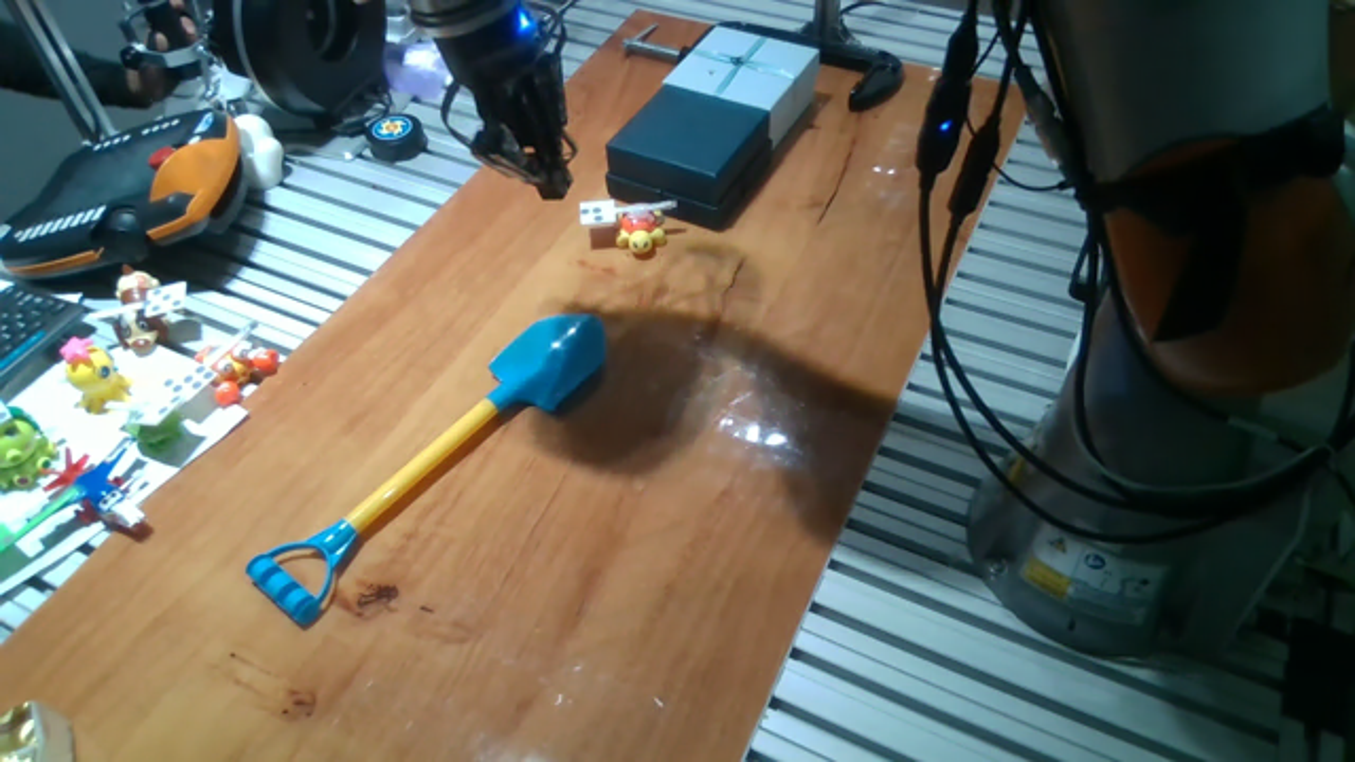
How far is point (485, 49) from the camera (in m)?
0.711
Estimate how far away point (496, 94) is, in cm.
74.3
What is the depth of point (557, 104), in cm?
81.8
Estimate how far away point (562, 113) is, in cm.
82.4
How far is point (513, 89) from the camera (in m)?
0.760
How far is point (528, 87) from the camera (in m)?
0.777
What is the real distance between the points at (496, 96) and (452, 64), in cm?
3.9
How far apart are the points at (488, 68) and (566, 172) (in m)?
0.137
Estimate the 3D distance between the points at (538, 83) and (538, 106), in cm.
2.1
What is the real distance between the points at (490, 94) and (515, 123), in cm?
3.5
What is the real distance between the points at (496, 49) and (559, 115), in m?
0.114
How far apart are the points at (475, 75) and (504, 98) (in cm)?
3.1
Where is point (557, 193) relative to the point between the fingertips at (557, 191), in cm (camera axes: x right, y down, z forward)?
0.2, 0.5, -1.5
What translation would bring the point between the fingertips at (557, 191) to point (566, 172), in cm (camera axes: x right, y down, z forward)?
0.8, -1.5, -0.9
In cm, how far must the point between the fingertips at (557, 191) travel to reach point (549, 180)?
2.5
